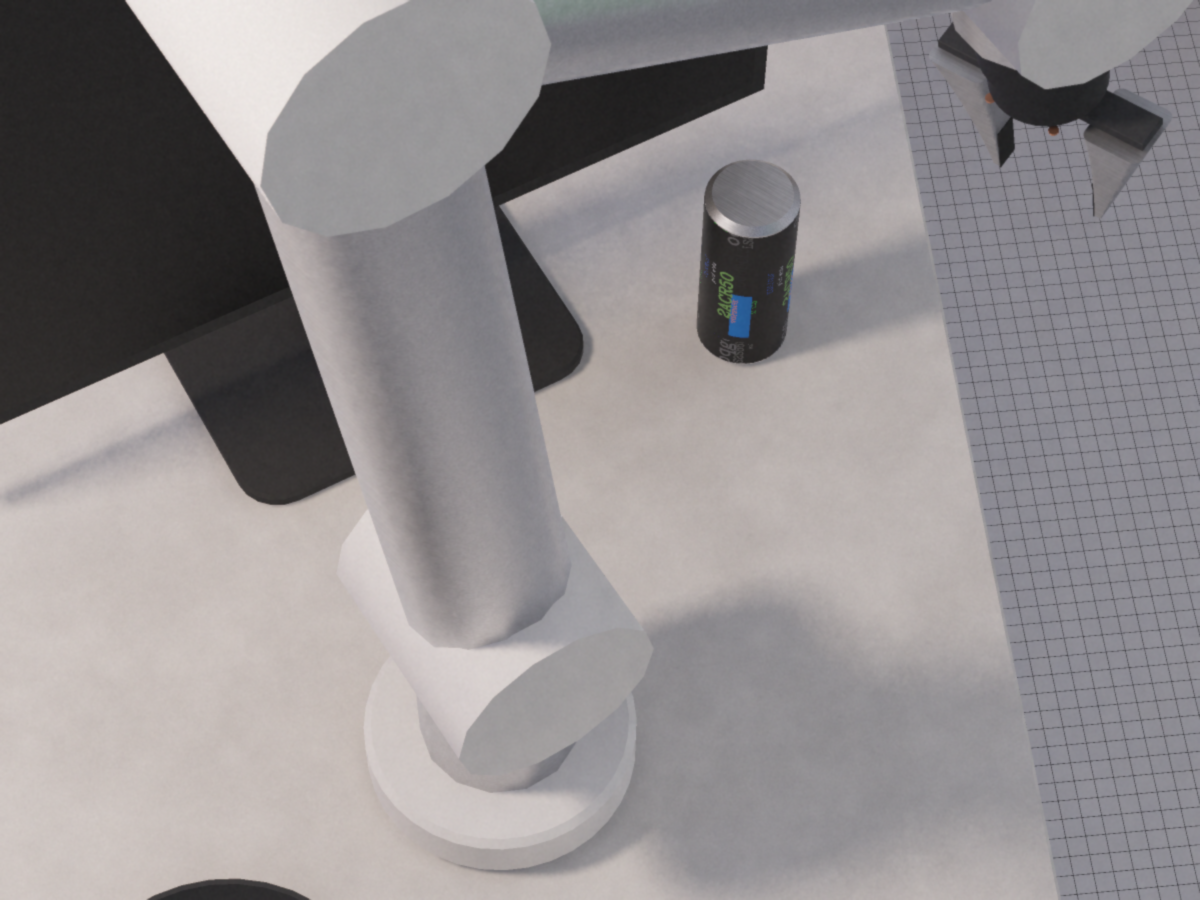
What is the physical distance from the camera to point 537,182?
5.262ft

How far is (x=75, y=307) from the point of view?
1475mm

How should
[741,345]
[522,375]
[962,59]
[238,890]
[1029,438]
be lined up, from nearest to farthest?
[522,375], [962,59], [238,890], [741,345], [1029,438]

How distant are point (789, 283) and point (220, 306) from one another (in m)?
0.320

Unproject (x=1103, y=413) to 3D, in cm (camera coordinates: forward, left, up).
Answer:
(254.1, -45.8, 3.3)

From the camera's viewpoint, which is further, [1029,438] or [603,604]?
[1029,438]

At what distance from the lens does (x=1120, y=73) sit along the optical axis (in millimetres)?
2749

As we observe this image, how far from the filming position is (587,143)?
62.91 inches

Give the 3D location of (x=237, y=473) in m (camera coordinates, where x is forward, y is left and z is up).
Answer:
(1.581, 0.205, -0.013)

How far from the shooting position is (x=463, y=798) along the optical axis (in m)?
1.449

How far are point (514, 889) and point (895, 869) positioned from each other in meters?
0.200

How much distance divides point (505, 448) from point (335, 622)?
0.403m

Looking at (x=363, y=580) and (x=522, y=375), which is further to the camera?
(x=363, y=580)

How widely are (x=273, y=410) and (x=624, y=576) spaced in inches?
8.90

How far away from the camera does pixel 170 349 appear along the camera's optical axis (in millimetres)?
1549

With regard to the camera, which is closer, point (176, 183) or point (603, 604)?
point (603, 604)

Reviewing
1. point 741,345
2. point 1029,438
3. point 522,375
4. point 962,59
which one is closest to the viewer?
point 522,375

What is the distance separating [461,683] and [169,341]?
0.335 metres

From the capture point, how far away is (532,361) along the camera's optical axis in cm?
162.2

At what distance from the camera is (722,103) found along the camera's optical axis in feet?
5.373

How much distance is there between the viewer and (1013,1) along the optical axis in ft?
3.631

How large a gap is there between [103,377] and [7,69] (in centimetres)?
26.8

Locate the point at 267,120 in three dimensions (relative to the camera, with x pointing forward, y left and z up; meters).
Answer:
(0.881, 0.105, 0.104)
